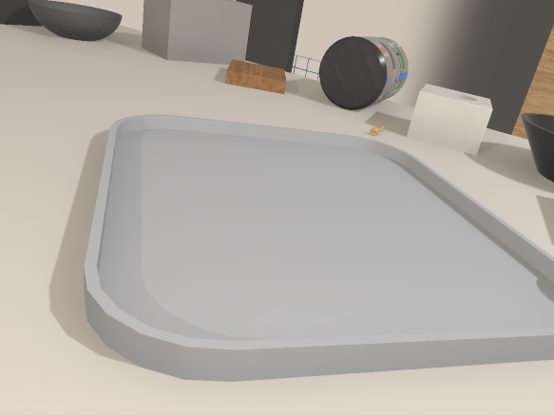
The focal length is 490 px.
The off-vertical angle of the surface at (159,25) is 0°.
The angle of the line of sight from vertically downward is 66°.
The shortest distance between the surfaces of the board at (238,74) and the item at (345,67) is 36 mm.
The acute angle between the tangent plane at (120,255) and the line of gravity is 90°.
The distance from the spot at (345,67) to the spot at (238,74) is 114 mm.
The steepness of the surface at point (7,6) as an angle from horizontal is 90°.
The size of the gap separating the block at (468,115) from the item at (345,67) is 36 mm.
